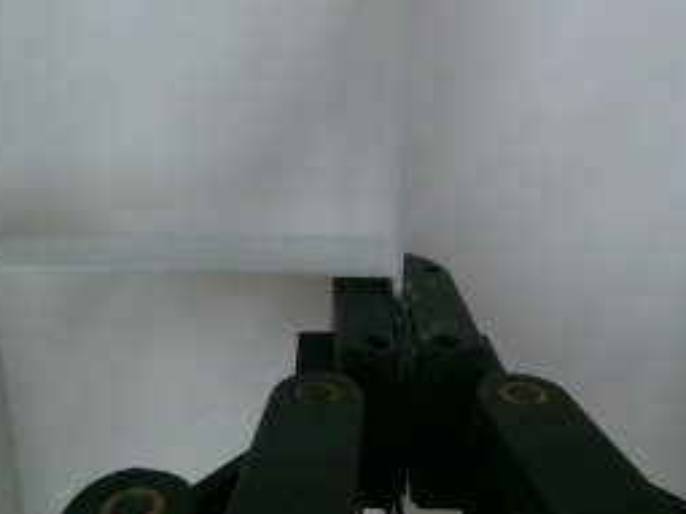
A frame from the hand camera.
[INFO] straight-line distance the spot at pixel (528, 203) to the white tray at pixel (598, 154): 1.0 in
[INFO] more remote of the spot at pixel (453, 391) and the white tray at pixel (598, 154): the white tray at pixel (598, 154)
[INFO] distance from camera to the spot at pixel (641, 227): 6.8 in
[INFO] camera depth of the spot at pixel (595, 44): 6.5 in
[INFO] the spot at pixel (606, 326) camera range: 7.0 in
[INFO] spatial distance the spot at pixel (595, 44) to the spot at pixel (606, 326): 3.3 in
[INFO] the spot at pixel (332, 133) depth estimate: 6.5 in
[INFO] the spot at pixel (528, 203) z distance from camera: 6.7 in
